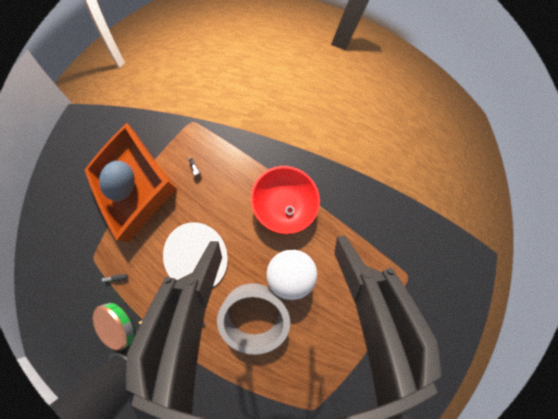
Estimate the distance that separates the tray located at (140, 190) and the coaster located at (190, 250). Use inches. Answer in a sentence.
From the tray located at (140, 190) to the coaster located at (190, 250) it is 5.6 inches.
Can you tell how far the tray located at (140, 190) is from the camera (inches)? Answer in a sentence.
The distance from the camera to the tray located at (140, 190) is 10.3 inches.
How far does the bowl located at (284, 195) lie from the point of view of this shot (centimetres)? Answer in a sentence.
The distance between the lens and the bowl located at (284, 195) is 29.1 centimetres.
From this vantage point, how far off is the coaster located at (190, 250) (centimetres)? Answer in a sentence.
The estimated depth of the coaster located at (190, 250) from the camera is 25.5 centimetres.
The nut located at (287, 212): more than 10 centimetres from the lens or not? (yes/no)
yes
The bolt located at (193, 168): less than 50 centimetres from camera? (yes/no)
yes
